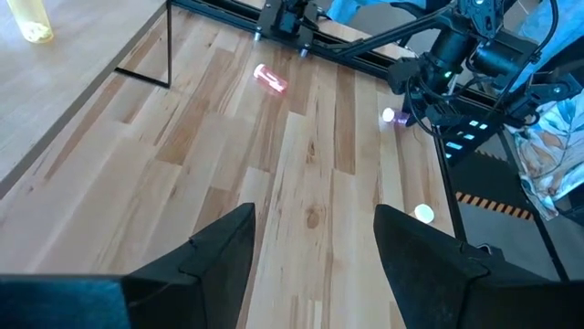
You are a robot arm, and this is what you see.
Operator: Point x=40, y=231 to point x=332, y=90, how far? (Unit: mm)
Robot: 508
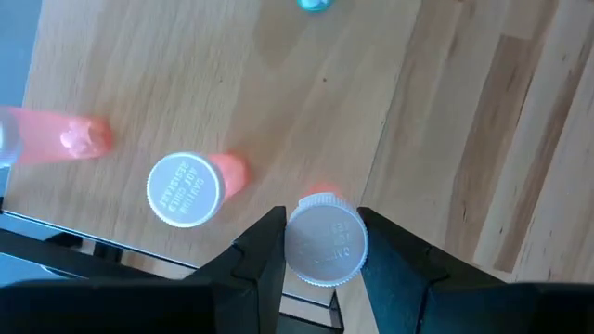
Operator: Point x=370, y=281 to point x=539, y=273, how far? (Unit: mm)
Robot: 326
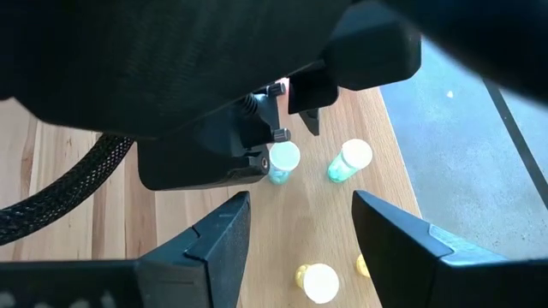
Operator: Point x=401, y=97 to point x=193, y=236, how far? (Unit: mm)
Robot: 1647
